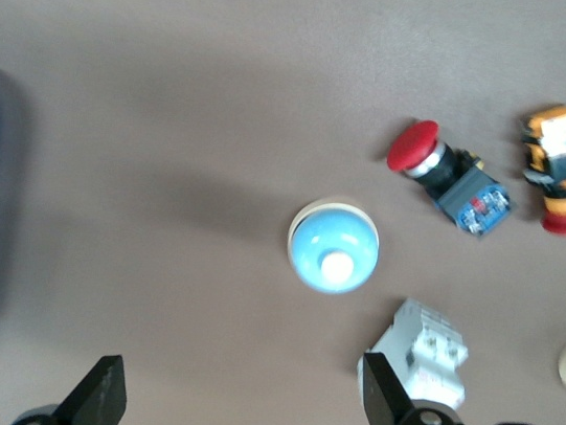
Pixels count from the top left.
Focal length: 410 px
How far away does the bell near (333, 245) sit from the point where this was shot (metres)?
0.258 metres
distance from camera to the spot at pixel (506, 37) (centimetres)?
24.8 centimetres
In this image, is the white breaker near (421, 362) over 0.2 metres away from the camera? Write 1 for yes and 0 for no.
1
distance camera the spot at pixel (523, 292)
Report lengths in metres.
0.305 metres
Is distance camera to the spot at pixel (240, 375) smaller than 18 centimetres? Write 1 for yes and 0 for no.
0
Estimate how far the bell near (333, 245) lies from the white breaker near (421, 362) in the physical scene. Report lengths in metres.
0.098 metres
